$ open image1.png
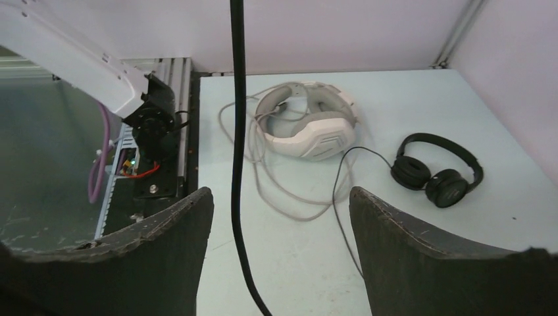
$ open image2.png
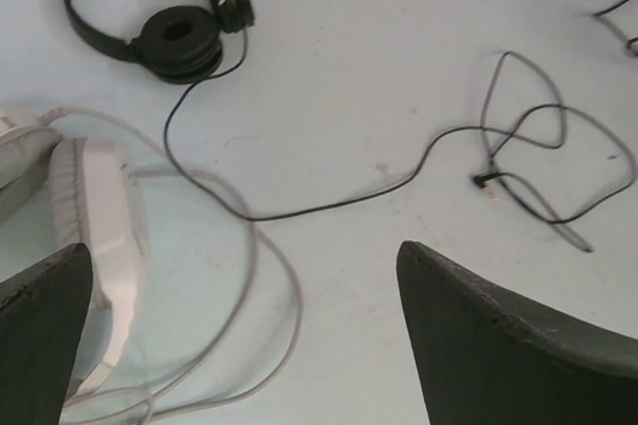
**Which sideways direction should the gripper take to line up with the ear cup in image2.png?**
Left.

